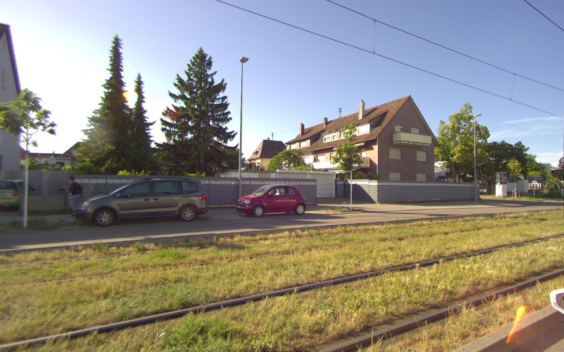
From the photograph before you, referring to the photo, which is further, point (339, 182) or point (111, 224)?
point (339, 182)

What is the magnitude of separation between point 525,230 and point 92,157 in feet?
91.1

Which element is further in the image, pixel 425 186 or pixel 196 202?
pixel 425 186

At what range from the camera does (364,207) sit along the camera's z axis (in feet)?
56.8

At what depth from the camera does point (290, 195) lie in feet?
47.4

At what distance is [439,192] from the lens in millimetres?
27894

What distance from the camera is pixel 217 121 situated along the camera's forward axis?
125 ft

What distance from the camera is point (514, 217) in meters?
13.2

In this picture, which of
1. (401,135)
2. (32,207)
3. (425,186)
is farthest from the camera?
(401,135)

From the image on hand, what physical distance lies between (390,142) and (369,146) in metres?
2.61

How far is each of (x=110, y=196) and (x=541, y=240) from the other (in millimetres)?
13408

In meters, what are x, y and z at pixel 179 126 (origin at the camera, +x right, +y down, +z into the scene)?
(-12.64, -6.03, 35.10)

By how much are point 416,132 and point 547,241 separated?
28635 mm

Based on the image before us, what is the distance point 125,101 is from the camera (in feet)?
82.3

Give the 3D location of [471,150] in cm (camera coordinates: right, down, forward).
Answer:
(2997, -431, 4632)

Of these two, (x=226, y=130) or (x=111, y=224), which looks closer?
(x=111, y=224)

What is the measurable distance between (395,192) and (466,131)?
95.7ft

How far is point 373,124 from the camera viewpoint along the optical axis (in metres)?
34.5

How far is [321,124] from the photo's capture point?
161 feet

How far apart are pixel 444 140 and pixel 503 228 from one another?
147 ft

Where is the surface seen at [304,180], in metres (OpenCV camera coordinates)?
(1.39, 0.19, 19.92)

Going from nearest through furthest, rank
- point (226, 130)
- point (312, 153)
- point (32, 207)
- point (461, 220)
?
point (461, 220), point (32, 207), point (226, 130), point (312, 153)

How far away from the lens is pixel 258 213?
44.9 ft
